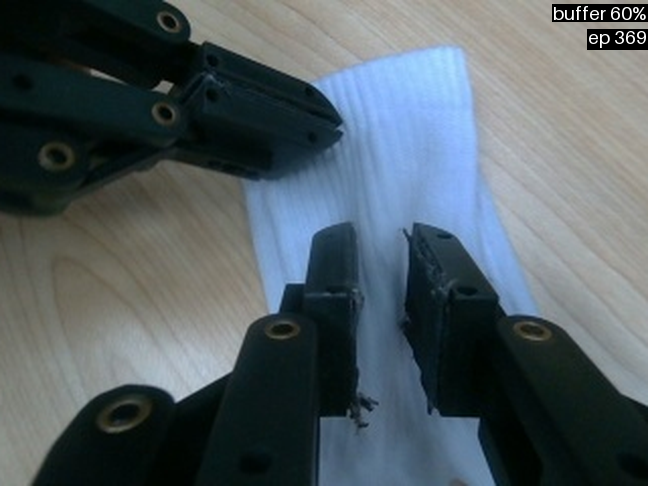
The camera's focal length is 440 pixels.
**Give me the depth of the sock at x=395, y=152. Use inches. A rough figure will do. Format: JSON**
{"value_in": 5}

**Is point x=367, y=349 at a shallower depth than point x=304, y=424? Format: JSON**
{"value": false}

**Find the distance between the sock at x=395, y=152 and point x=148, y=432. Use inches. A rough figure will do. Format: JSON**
{"value_in": 4}

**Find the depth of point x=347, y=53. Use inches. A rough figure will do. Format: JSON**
{"value_in": 6}

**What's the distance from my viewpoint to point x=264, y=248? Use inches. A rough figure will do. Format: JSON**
{"value_in": 5}

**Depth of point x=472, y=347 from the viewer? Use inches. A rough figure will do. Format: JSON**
{"value_in": 3}

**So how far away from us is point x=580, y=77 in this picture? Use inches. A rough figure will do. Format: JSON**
{"value_in": 6}

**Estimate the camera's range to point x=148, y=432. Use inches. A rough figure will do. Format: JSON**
{"value_in": 2}

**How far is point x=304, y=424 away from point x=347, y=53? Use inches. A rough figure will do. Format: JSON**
{"value_in": 5}

